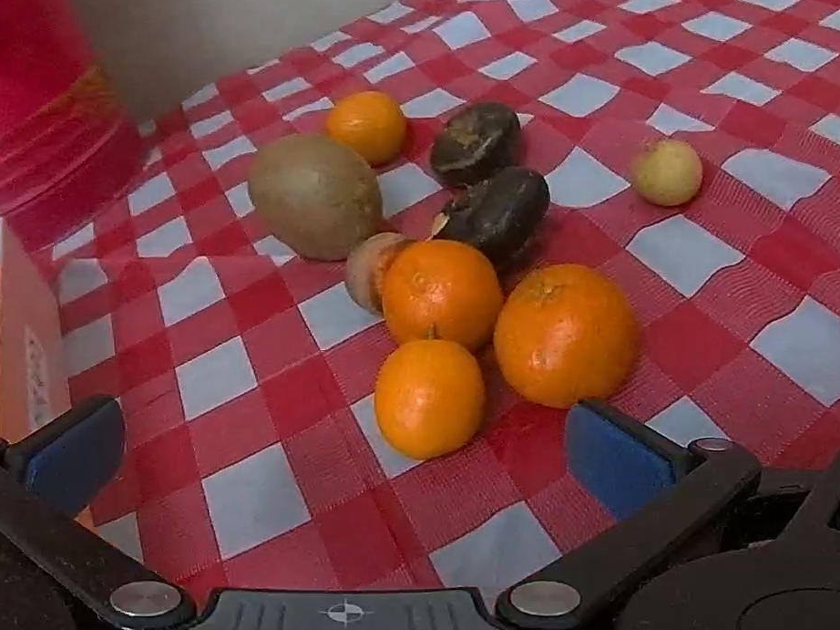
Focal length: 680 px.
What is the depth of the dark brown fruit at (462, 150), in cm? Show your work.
True size ≈ 4.4 cm
Edge pixels: (432, 170), (517, 117)
Apparent size = √((517 − 432)² + (170 − 117)²) = 100 px
Depth = focal length × true size ÷ apparent size = 680 × 4.4 ÷ 100 = 29.9 cm
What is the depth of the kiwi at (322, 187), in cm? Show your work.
True size ≈ 4.8 cm
Edge pixels: (270, 232), (359, 156)
Apparent size = √((359 − 270)² + (232 − 156)²) = 117 px
Depth = focal length × true size ÷ apparent size = 680 × 4.8 ÷ 117 = 27.9 cm
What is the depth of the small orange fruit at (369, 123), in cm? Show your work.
True size ≈ 3.8 cm
Edge pixels: (338, 102), (402, 145)
Apparent size = √((402 − 338)² + (145 − 102)²) = 77 px
Depth = focal length × true size ÷ apparent size = 680 × 3.8 ÷ 77 = 33.6 cm
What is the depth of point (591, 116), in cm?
30.7
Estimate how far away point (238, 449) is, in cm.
22.1
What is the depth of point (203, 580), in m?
0.18
